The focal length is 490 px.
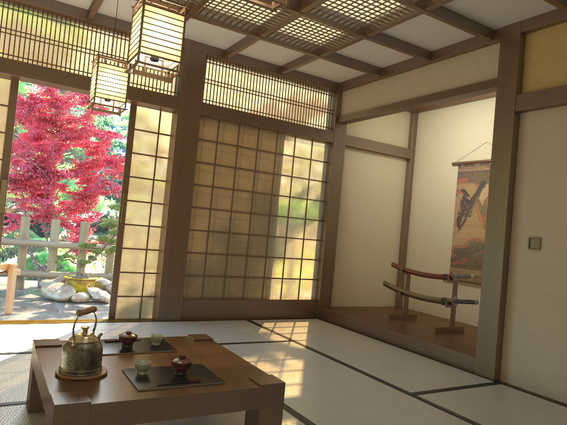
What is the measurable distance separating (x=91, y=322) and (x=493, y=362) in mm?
3690

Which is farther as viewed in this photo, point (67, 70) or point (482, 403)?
point (67, 70)

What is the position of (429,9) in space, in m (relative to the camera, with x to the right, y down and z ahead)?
(1.15, -1.60, 3.87)

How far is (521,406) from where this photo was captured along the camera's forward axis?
339 cm

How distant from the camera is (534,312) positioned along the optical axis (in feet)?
12.6

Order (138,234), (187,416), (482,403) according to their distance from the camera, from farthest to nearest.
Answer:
(138,234) > (482,403) > (187,416)

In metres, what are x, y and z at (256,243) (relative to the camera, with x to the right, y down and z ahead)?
(-0.32, 0.37, 5.79)

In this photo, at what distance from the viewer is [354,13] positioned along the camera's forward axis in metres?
4.16

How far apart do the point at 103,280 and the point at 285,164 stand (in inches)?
126

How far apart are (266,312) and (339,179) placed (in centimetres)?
191

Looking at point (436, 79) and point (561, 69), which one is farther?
point (436, 79)

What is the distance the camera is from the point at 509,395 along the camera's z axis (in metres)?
3.63

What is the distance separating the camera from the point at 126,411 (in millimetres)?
1938

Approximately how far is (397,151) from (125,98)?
14.0 feet

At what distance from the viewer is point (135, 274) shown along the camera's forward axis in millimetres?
5180

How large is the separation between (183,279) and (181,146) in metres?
1.41

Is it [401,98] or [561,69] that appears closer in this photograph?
[561,69]

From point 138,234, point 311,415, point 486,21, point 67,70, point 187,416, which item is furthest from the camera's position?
point 138,234

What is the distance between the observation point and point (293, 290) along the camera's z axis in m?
6.07

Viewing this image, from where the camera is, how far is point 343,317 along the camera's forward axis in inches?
227

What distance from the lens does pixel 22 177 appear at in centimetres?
716

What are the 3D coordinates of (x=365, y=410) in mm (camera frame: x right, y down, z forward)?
(509, 1224, 3037)

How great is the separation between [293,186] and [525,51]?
9.48 feet
